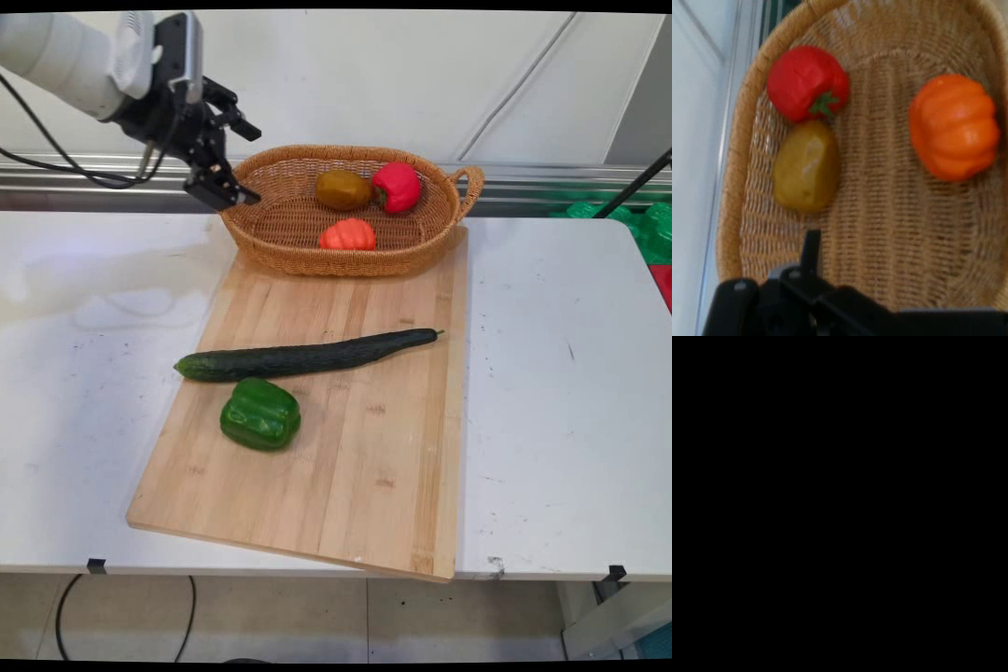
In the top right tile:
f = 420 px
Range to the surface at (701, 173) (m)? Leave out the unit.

0.575

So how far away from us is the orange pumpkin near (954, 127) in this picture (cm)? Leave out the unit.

30.9

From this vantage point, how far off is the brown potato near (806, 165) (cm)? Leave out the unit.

38.5

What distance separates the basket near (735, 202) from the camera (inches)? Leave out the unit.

15.7

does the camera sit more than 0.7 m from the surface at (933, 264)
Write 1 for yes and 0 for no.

0

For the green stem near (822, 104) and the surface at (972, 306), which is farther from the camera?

green stem near (822, 104)

